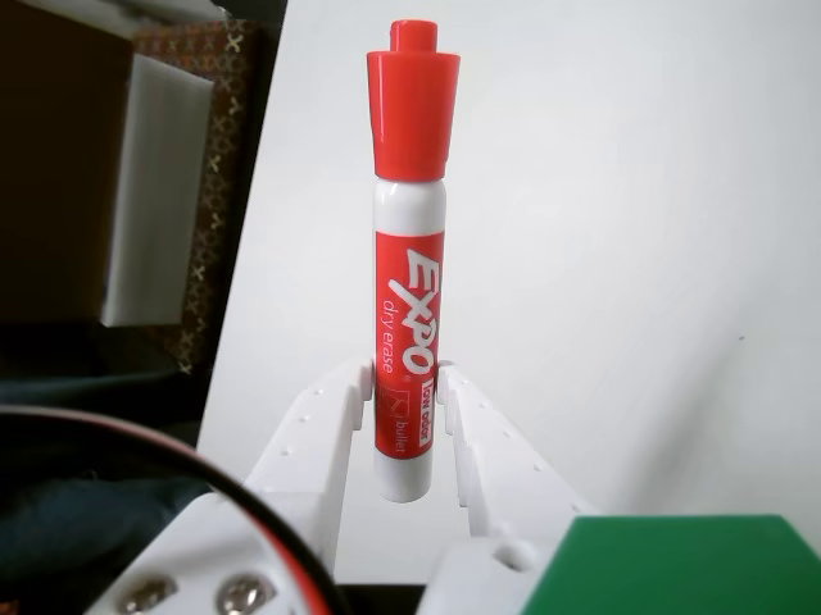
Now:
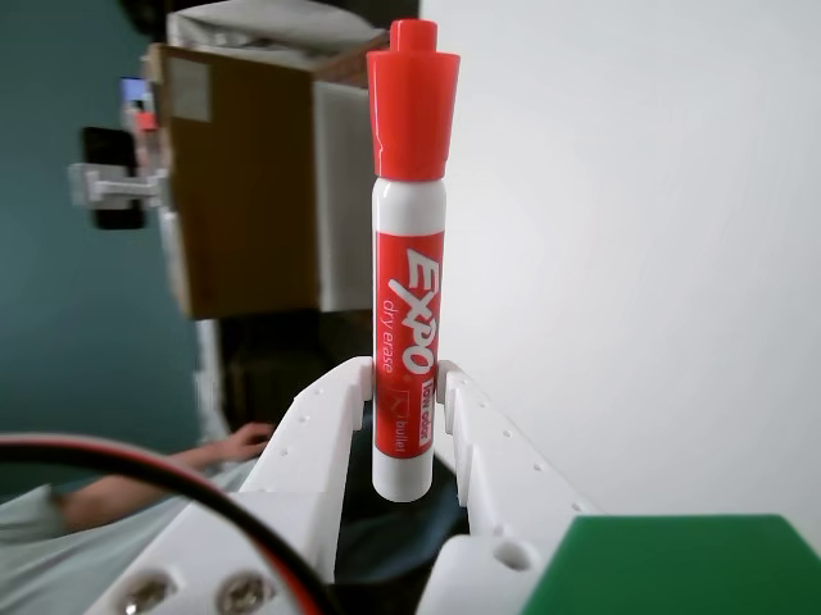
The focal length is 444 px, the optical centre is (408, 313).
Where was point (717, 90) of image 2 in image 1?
[557, 209]
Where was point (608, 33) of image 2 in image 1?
[469, 127]
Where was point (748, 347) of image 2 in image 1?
[562, 442]
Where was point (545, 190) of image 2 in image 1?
hidden
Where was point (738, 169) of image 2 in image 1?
[567, 284]
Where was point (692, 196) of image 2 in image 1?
[527, 298]
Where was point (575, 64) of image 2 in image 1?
hidden
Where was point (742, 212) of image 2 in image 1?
[566, 321]
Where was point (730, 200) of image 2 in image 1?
[558, 309]
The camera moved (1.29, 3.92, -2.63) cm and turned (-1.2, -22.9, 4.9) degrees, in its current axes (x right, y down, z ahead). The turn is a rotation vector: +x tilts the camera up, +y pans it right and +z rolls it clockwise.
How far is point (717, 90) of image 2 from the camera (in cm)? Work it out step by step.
Match in image 1: (557, 209)
Lens distortion: small
Without the rotation = (557, 209) rotated by (1.2, 22.9, -4.9) degrees = (788, 146)
Parallax in x = 788 - 717 = 71 px
Pixels from centre = 788 - 408 = 380 px
Depth = (focal length * move right - pixels from centre * move ahead) / parallax = (444 * 1.29 - 380 * (-2.63)) / 71 = (572.76 - (-999.4)) / 71 = 1572.16 / 71 = 22.1 cm
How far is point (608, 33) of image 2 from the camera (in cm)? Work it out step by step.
Match in image 1: (469, 127)
Lens distortion: small
Without the rotation = (469, 127) rotated by (1.2, 22.9, -4.9) degrees = (653, 74)
Parallax in x = 653 - 608 = 45 px
Pixels from centre = 653 - 408 = 245 px
Depth = (focal length * move right - pixels from centre * move ahead) / parallax = (444 * 1.29 - 245 * (-2.63)) / 45 = (572.76 - (-644.35)) / 45 = 1217.11 / 45 = 27.0 cm
